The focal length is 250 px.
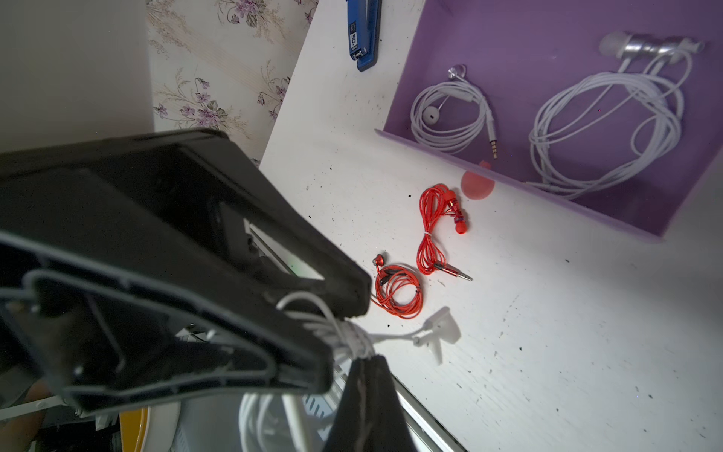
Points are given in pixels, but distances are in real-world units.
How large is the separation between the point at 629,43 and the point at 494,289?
0.619 ft

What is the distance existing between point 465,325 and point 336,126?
0.34m

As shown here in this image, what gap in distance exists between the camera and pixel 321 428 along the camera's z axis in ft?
1.08

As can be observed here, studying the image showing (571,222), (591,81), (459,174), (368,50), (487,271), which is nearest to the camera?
(591,81)

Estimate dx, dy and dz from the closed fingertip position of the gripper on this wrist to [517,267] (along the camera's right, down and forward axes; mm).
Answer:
(144, -13, 142)

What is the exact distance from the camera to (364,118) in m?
0.39

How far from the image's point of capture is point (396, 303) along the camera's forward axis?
1.003 feet

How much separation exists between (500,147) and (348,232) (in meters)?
0.22

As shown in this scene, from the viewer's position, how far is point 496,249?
25.1 centimetres

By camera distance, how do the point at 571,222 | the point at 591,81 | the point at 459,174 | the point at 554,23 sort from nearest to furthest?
the point at 591,81, the point at 554,23, the point at 571,222, the point at 459,174

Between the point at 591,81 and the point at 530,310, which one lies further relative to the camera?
the point at 530,310

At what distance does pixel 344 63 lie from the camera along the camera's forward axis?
447 millimetres

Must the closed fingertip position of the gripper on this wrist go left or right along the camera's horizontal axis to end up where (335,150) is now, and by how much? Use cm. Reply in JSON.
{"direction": "left", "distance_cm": 4.6}

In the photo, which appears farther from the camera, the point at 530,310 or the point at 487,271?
the point at 487,271

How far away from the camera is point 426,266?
28.9 cm

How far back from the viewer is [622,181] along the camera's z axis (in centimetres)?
16.3

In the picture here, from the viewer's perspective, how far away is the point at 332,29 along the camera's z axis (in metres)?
0.49

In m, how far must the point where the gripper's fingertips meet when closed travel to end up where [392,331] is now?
0.22

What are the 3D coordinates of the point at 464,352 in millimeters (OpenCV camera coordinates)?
(101, 118, 252)

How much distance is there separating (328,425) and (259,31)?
693 millimetres

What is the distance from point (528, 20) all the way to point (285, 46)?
550 millimetres

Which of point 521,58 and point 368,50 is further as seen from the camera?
point 368,50

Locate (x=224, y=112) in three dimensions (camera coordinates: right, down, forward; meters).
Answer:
(-0.303, -0.230, 0.558)

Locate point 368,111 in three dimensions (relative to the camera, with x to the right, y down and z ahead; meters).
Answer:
(0.009, -0.163, 0.391)

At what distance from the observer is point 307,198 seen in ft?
1.47

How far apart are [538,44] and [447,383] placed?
11.48 inches

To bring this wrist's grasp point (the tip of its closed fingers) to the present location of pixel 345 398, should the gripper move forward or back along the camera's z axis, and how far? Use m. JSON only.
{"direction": "back", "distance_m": 0.024}
